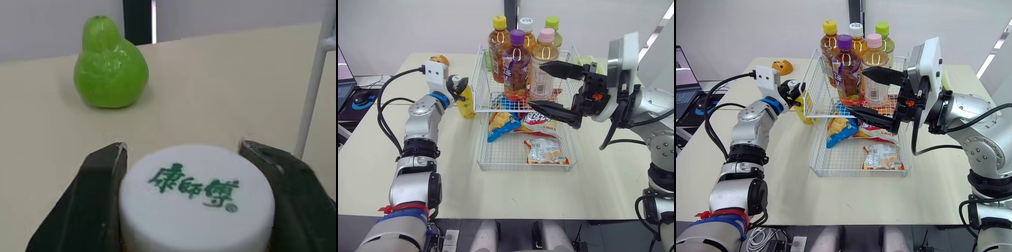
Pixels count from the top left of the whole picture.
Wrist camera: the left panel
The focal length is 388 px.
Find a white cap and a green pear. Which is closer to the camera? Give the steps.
White cap: at (197, 199), depth ≈ 7.0 cm
Green pear: at (110, 65), depth ≈ 36.1 cm
Compare the depths: 7.0 < 36.1
Closer to the camera: white cap
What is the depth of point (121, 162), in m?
0.091
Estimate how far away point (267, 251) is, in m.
0.073
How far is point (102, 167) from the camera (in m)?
0.085
